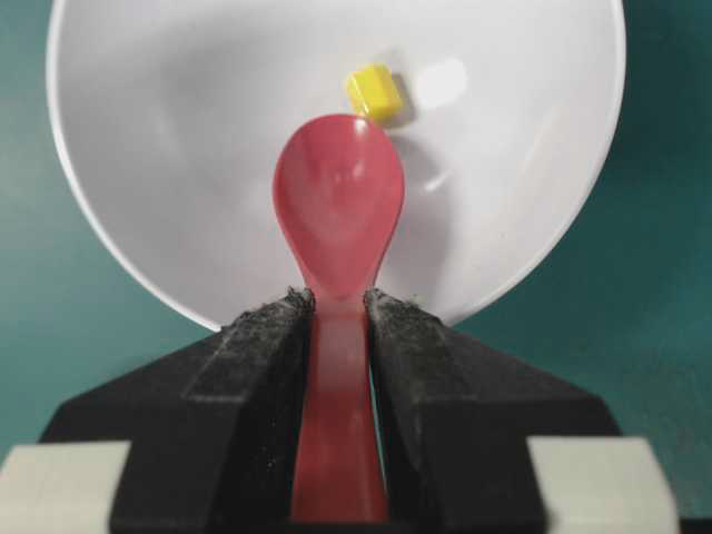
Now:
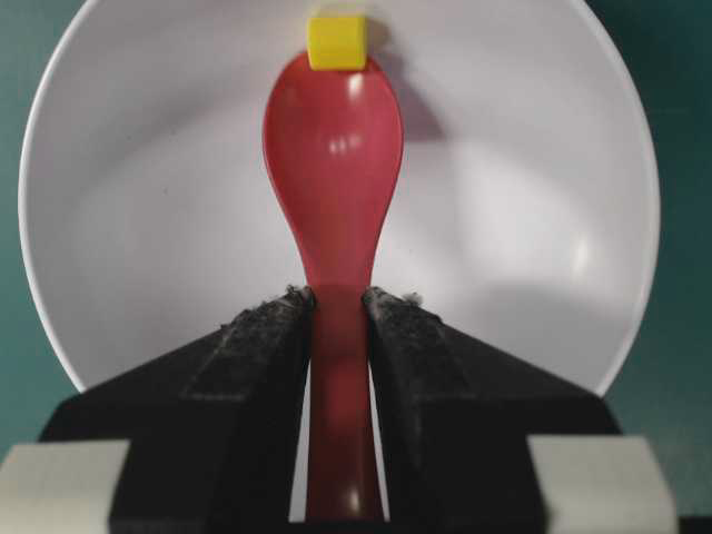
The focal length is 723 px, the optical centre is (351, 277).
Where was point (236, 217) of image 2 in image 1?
[252, 93]
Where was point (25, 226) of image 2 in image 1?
[57, 34]
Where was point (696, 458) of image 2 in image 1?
[695, 349]
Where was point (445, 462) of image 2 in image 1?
on the gripper
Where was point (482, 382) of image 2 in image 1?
on the gripper
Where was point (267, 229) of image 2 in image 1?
[280, 107]
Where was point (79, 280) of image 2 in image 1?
[101, 106]
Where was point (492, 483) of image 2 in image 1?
on the gripper
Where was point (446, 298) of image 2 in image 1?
[448, 175]
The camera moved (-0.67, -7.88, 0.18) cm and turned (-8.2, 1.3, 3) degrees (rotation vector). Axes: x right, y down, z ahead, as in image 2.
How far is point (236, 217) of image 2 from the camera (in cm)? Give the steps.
Same point in image 1: (252, 93)
Lens distortion: small
Without the rotation = (252, 93) rotated by (8.2, -1.3, -3) degrees = (217, -17)
Disparity in y = -17 - 217 = -234 px
Pixels from centre = -17 - 277 = -294 px
Depth = (focal length · move down - pixels from centre · move ahead) / disparity = (723 · (-7.88) - (-294) · 0.18) / (-234) = (-5697.24 - (-52.92)) / (-234) = -5644.32 / (-234) = 24.1 cm
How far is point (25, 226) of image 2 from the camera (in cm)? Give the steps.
Same point in image 1: (57, 34)
Lens distortion: small
Without the rotation = (57, 34) rotated by (8.2, -1.3, -3) degrees = (3, -73)
Disparity in y = -73 - 226 = -299 px
Pixels from centre = -73 - 277 = -350 px
Depth = (focal length · move down - pixels from centre · move ahead) / disparity = (723 · (-7.88) - (-350) · 0.18) / (-299) = (-5697.24 - (-63)) / (-299) = -5634.24 / (-299) = 18.8 cm
